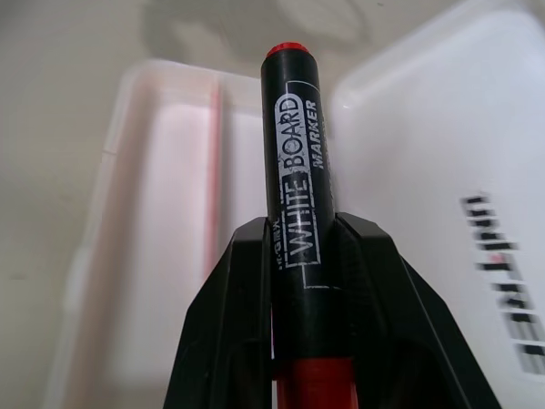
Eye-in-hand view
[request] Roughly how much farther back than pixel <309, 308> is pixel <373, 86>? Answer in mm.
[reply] 81 millimeters
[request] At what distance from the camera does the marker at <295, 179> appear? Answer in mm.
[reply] 92 millimeters
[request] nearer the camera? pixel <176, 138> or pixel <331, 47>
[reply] Pixel <176, 138>
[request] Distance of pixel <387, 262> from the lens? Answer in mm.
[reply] 69 millimeters
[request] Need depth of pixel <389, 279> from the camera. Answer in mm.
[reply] 66 millimeters
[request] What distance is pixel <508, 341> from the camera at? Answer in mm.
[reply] 98 millimeters
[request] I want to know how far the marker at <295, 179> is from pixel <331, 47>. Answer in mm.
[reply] 182 millimeters
